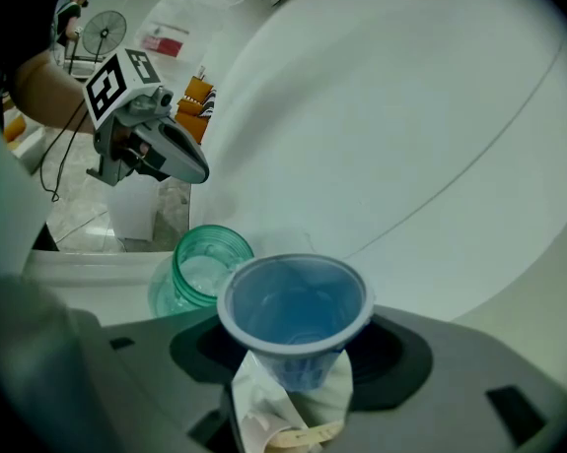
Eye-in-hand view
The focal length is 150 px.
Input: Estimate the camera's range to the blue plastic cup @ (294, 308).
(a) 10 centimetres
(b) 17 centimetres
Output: (a)
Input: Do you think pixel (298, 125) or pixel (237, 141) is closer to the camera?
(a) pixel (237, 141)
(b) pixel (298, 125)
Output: (b)
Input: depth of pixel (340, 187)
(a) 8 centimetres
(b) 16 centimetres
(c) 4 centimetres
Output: (b)
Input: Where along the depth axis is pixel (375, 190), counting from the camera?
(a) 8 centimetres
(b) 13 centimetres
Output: (b)
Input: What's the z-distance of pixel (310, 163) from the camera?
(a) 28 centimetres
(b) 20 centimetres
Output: (b)
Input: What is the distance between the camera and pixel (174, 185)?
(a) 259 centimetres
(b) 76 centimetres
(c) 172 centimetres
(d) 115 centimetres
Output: (d)
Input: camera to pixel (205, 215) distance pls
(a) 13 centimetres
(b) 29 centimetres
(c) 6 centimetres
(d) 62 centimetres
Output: (d)
